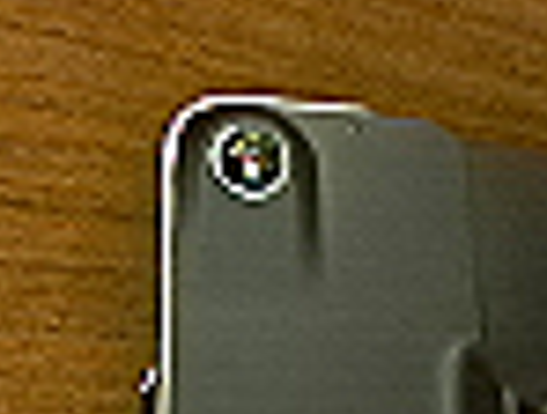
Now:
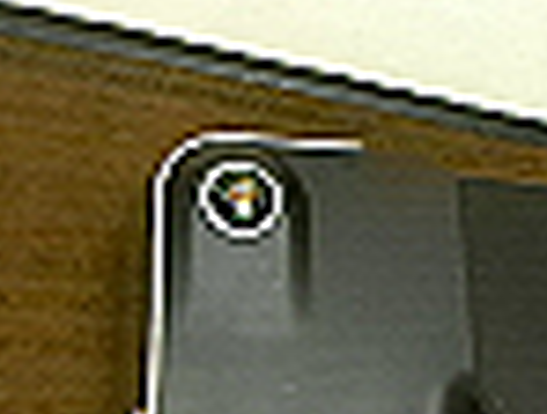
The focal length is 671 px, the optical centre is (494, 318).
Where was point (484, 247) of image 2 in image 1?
[490, 214]
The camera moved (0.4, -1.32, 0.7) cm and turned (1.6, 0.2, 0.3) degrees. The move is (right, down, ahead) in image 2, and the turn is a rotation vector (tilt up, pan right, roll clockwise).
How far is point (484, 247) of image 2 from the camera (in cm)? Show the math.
Match in image 1: (490, 214)
Lens distortion: small
Without the rotation = (490, 214) rotated by (-1.6, -0.2, -0.3) degrees = (487, 233)
Parallax in y = 233 − 247 = -14 px
Pixels from centre = 233 − 318 = -85 px
Depth = (focal length × move down − pixels from centre × move ahead) / parallax = (671 × (-1.32) − (-85) × 0.7) / (-14) = (-885.72 − (-59.5)) / (-14) = -826.22 / (-14) = 59.0 cm
